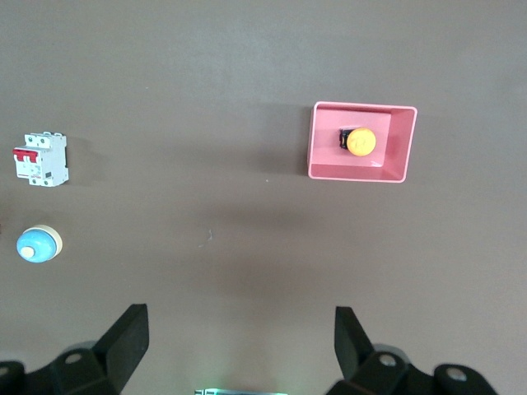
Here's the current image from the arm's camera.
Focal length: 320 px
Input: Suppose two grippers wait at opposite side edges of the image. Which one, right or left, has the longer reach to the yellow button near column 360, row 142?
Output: left
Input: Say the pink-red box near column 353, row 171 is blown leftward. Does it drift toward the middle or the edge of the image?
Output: the middle
